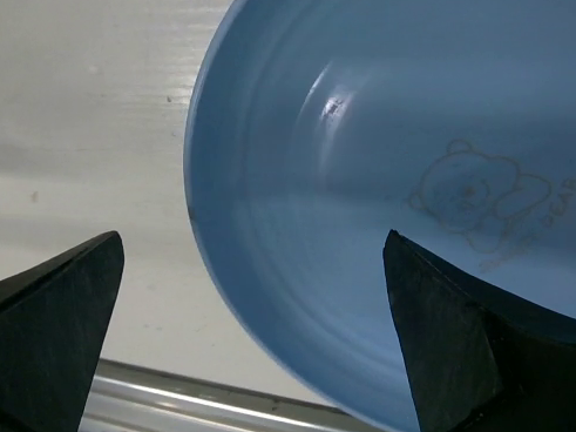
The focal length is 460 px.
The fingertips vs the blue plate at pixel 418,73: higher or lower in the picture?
The fingertips are lower in the picture.

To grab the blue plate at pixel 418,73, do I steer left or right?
The blue plate at pixel 418,73? right.

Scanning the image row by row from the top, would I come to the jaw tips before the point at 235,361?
Yes.

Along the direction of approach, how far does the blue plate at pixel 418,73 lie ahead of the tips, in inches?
1.5 inches.

